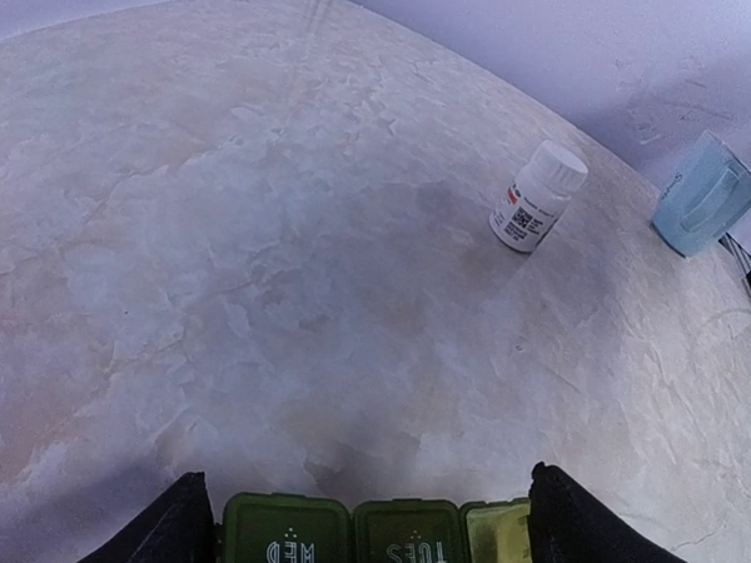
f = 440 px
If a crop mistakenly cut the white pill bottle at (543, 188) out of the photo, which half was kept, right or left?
Left.

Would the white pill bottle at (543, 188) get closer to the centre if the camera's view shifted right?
Yes.

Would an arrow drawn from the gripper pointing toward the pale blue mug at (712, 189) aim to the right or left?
Right.

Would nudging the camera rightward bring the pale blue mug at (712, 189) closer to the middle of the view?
Yes.

